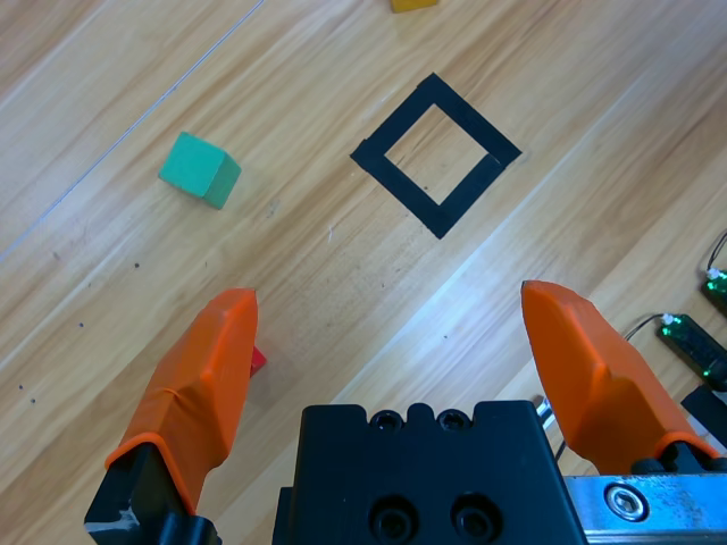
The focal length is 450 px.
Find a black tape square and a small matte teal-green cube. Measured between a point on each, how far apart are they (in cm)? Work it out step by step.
Black tape square: pixel (433, 91), depth: about 37.8 cm
Small matte teal-green cube: pixel (198, 167), depth: about 33.4 cm
Difference in the image plane: about 19.8 cm
Depth difference = 37.8 - 33.4 = 4.4 cm
Straight-line distance = sqrt(difference in the image plane^2 + depth difference^2) = sqrt(19.8^2 + 4.4^2) = 20.3 cm
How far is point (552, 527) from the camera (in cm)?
6.1
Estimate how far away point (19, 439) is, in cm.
35.9
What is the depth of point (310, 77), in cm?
38.1
